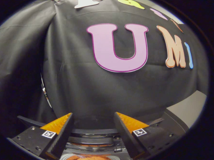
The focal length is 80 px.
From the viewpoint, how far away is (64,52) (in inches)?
11.43

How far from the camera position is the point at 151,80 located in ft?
1.15

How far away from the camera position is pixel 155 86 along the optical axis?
1.169 feet

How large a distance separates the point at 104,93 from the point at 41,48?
0.38m

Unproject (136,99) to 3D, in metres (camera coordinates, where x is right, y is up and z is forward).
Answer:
(0.144, -0.105, 0.358)

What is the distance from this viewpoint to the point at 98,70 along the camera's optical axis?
32.5cm

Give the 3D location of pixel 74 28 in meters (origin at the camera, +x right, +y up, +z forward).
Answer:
(-0.141, 0.287, 0.275)

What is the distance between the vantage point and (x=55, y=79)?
0.29 m

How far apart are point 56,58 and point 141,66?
0.38 meters

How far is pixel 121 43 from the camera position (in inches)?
12.19

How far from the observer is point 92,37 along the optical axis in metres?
0.29

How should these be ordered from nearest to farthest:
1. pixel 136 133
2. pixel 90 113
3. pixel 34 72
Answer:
pixel 136 133
pixel 34 72
pixel 90 113

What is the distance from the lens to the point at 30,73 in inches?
7.82

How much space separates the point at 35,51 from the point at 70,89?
25.9 cm

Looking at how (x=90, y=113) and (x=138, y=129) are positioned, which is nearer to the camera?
(x=138, y=129)

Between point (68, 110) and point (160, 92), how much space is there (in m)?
0.50

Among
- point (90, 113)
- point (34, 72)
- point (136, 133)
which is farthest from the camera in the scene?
point (90, 113)

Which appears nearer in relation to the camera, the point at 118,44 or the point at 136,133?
the point at 136,133

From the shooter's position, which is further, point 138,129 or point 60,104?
point 60,104

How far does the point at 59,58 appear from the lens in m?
0.29

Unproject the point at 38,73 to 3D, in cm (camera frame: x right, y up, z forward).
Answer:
(-29.8, 3.9, 25.3)

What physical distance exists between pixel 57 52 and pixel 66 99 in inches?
9.93

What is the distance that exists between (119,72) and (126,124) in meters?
0.26
